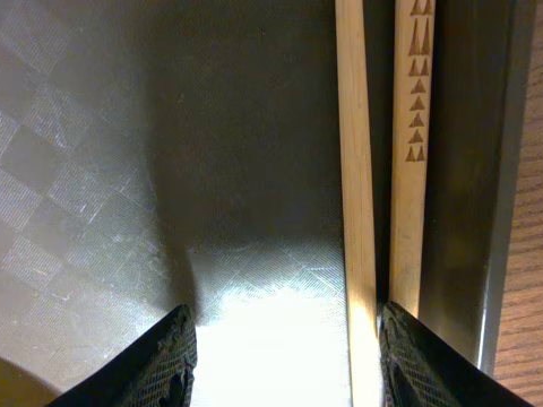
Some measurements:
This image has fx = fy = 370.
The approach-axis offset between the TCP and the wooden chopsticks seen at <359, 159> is 0.012m.
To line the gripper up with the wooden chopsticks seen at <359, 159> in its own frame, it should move 0.019m to the right and 0.044m up.
